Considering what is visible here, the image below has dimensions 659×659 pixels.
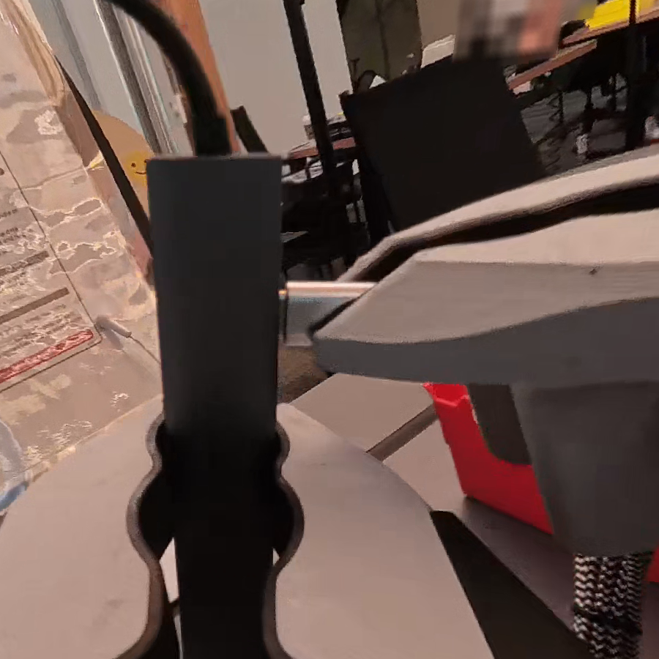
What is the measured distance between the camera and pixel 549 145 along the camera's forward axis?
4.954m

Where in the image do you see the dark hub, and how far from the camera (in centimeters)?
(214, 355), 10.4 centimeters

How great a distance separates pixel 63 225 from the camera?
1.292 feet

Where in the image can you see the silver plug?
(315, 300)

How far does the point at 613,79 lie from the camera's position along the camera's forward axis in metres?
4.694

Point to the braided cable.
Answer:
[608,606]

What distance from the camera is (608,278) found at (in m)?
0.086

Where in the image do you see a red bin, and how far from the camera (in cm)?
(482, 477), 44.1 cm
